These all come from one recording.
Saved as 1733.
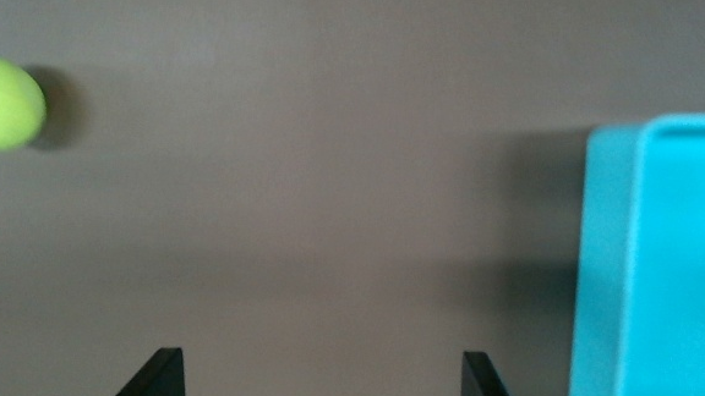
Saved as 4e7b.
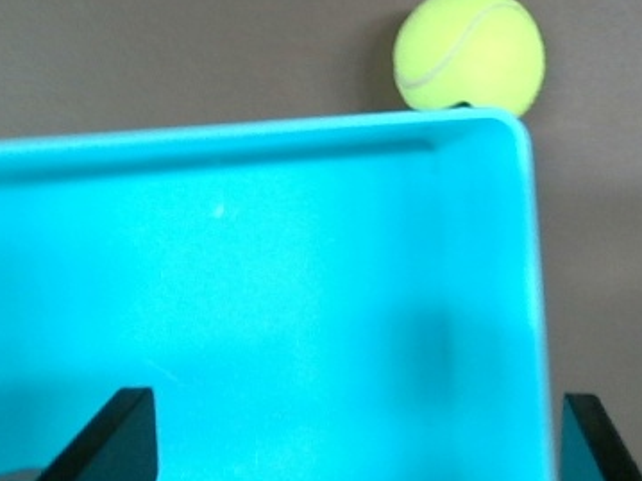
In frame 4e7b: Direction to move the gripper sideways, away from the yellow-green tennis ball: left.
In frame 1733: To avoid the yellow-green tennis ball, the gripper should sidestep right.
